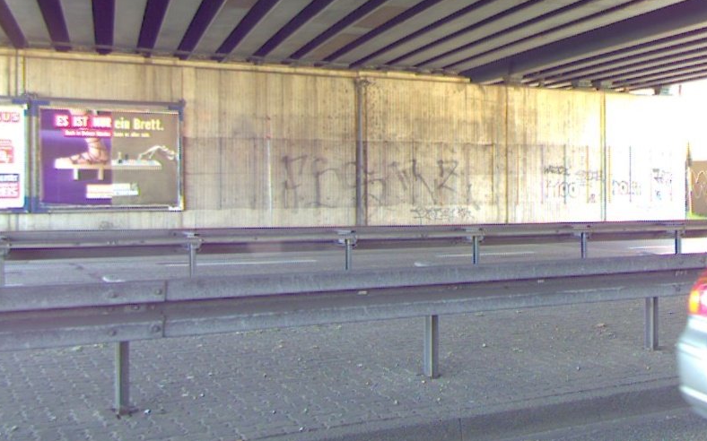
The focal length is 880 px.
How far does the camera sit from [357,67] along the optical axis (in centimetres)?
2781

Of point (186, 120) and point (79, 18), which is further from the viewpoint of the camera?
point (186, 120)

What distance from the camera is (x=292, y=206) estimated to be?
26990 millimetres

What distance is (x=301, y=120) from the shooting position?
26.9 meters

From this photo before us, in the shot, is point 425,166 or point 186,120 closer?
point 186,120

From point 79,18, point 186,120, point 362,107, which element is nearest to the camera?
point 79,18

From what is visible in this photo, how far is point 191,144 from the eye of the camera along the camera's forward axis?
25.7m

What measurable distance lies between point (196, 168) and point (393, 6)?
8777 mm

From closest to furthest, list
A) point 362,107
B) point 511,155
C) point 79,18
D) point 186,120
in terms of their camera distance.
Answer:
point 79,18
point 186,120
point 362,107
point 511,155

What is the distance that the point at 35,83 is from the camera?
2406cm

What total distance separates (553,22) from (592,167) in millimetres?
10556

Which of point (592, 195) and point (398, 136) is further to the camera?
point (592, 195)

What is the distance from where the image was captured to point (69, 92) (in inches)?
937

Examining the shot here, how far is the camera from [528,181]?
3036cm

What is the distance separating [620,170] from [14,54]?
67.0 feet

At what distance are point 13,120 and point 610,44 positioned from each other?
54.8 ft

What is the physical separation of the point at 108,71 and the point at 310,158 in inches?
244

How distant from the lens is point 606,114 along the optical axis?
3163 cm

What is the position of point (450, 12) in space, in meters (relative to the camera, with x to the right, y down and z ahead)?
(2.27, -4.64, 20.21)

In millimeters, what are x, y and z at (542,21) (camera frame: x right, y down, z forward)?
(4663, -4710, 21209)

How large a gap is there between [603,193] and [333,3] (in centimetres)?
1616

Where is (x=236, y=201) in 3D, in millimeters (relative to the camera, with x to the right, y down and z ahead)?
(-3334, -551, 26292)

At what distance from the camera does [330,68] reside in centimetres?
2740
